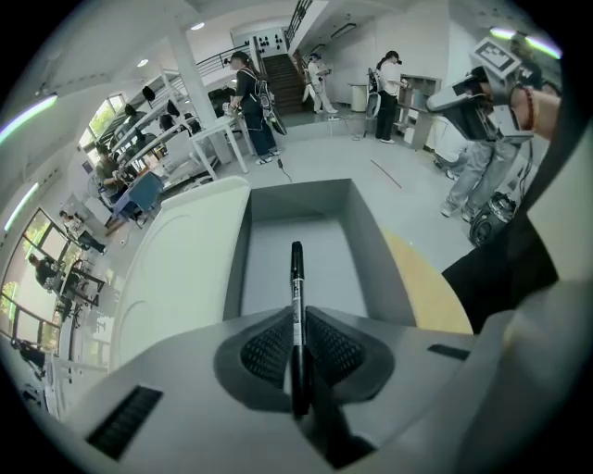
In this picture, how far from the camera is point <408, 164>? Give it in m. Tell me briefly.
It's about 1.55 m away.

What depth does the camera see point <208, 309> at? Give it in m. Tell me briefly.
Maybe 0.07 m.

Along the camera's depth axis, how much farther is point <374, 195> than point <178, 293>? Give it in m. Tell me briefly.
Around 1.19 m, I think.

What is the Euclidean distance between point <208, 309> and point <408, 164>? Give it in m. Tell me briefly.
They're about 2.47 m apart.

